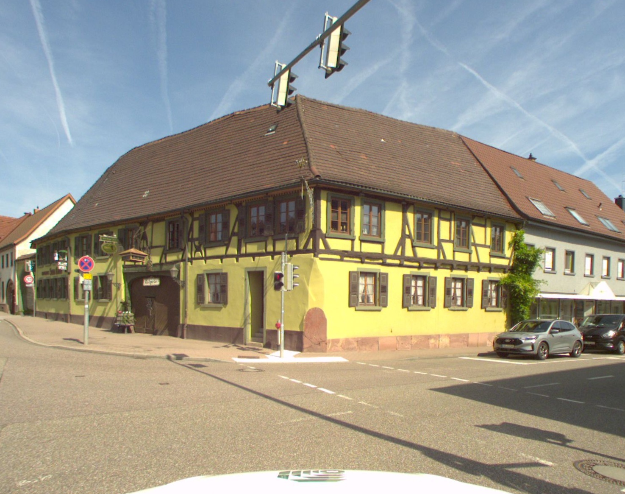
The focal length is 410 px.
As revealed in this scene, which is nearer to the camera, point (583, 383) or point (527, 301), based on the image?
point (583, 383)

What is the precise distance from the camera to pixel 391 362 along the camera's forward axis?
1381 cm

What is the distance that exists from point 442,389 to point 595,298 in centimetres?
2228

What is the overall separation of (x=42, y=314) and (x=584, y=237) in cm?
3749

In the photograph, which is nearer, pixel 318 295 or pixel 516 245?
pixel 318 295

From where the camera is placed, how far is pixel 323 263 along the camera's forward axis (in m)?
15.7

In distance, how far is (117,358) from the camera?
12.3 meters

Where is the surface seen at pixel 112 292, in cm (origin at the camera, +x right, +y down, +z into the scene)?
(-1147, 259, 2313)

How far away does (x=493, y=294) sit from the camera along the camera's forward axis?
20.3 m

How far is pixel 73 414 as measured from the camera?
558 cm

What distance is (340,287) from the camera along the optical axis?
1603 centimetres

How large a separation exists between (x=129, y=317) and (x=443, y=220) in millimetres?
18500

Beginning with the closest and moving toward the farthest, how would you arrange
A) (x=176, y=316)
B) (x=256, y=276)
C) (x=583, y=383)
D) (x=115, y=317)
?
(x=583, y=383) < (x=256, y=276) < (x=176, y=316) < (x=115, y=317)

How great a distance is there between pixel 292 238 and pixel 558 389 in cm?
1105

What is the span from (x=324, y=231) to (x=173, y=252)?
8.77m

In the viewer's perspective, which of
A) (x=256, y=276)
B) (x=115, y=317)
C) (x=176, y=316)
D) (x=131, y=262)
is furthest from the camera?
(x=131, y=262)

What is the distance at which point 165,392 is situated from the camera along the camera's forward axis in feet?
24.0

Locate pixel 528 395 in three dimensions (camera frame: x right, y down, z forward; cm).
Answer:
(430, 291, 790)

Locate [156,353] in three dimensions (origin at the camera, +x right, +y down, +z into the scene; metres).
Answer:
(-5.48, 3.68, 13.91)

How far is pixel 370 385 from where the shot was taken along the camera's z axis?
868 cm

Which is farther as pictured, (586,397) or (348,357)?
(348,357)

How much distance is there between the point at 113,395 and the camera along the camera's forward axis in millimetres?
6897

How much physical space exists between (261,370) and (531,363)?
9708 mm
